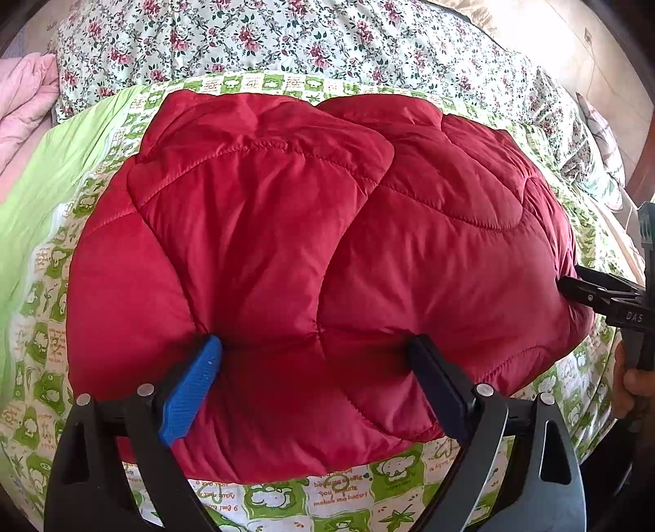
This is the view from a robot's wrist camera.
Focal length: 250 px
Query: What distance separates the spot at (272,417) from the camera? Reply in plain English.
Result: The camera is separated from the spot at (272,417) by 9 centimeters.
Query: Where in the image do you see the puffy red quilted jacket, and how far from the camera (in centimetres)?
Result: (286,245), 11 centimeters
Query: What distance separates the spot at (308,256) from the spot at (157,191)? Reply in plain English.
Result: The distance from the spot at (308,256) to the spot at (157,191) is 10 centimeters.
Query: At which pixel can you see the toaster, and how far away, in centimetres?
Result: I can't find the toaster in this picture.
